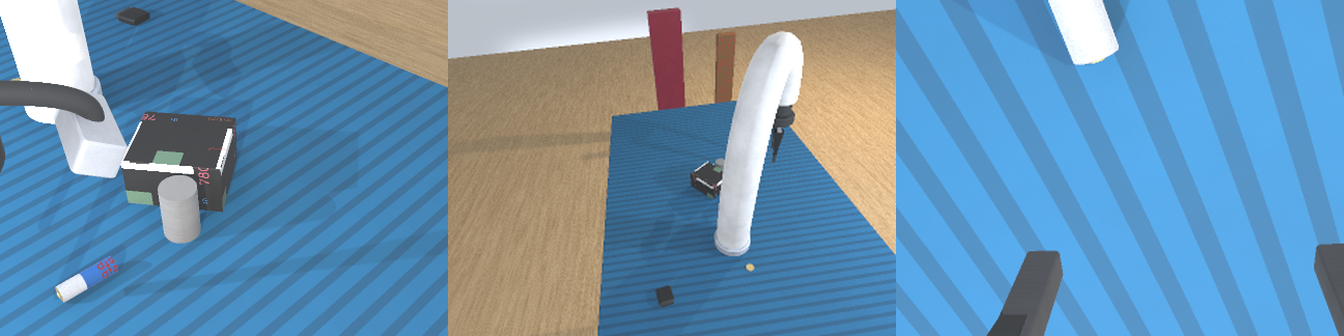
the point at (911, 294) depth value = 21.9 cm.
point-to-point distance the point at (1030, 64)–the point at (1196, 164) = 6.3 cm.
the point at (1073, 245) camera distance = 19.7 cm.
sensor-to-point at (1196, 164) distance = 17.5 cm.
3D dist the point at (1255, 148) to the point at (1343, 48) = 4.2 cm.
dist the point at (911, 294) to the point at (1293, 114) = 16.7 cm.
